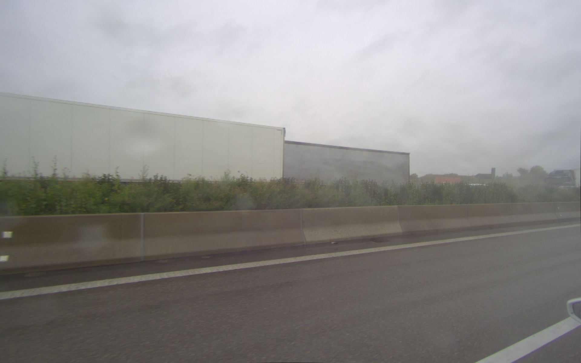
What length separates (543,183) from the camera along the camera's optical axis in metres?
16.0

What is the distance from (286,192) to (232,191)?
53.4 inches

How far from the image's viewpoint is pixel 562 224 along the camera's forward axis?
1204 cm

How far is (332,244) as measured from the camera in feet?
25.6

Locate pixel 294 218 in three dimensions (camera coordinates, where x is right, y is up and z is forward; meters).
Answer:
(0.04, -0.81, 7.24)

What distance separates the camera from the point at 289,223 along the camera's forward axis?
7.15 metres

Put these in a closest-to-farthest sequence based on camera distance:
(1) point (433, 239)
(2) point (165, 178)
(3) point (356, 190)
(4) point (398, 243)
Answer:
(4) point (398, 243) → (1) point (433, 239) → (3) point (356, 190) → (2) point (165, 178)

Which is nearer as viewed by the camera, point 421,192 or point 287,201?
point 287,201

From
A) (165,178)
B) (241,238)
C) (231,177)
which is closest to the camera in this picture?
(241,238)

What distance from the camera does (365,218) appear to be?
8.53 meters

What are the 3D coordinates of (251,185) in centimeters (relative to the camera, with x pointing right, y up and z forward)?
(-99, -4, 712)

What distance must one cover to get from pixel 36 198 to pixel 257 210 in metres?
3.99

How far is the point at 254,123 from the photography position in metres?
14.8

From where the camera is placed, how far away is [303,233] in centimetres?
732

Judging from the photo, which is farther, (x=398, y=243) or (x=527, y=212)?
(x=527, y=212)

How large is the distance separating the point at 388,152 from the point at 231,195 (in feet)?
69.8

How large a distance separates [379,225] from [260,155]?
797cm

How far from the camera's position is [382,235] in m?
8.67

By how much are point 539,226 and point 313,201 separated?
9.08 m

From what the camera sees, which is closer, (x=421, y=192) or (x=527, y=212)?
(x=421, y=192)

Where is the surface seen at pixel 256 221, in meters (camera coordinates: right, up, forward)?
(-0.82, -0.84, 6.78)

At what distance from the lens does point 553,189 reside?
1605cm

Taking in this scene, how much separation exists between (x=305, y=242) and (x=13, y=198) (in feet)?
18.4
